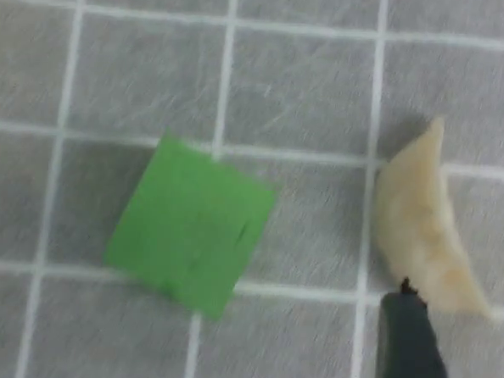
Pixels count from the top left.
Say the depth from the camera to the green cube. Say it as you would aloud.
Twenty centimetres
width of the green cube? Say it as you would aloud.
Three centimetres
